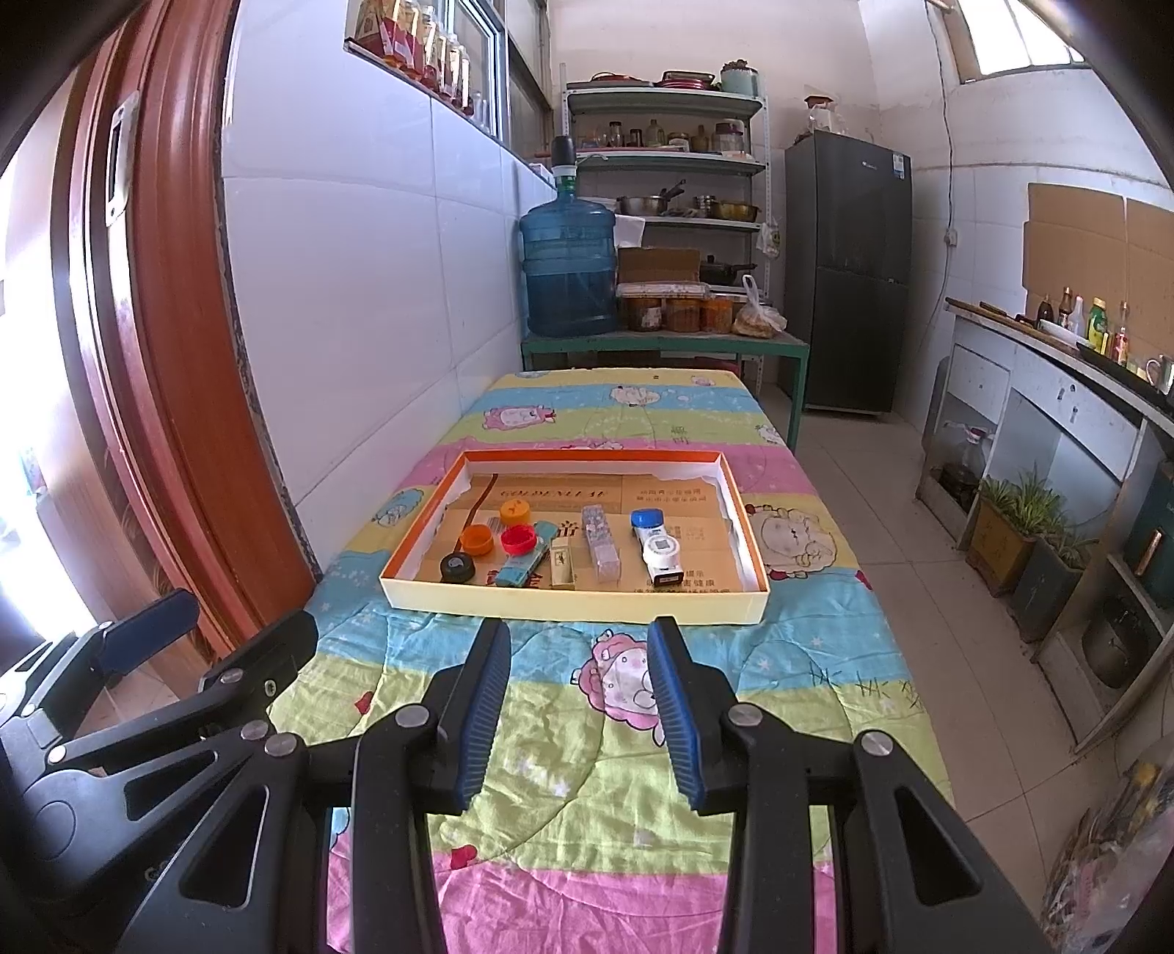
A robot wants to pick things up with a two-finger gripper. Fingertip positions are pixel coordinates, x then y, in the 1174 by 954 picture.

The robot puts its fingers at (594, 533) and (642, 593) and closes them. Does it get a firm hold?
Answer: No

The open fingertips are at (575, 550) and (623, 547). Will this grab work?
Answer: Yes

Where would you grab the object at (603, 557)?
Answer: [[577, 552], [621, 545]]

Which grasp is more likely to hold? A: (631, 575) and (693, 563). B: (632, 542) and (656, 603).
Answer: A

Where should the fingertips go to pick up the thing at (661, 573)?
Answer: [[634, 572], [689, 564]]

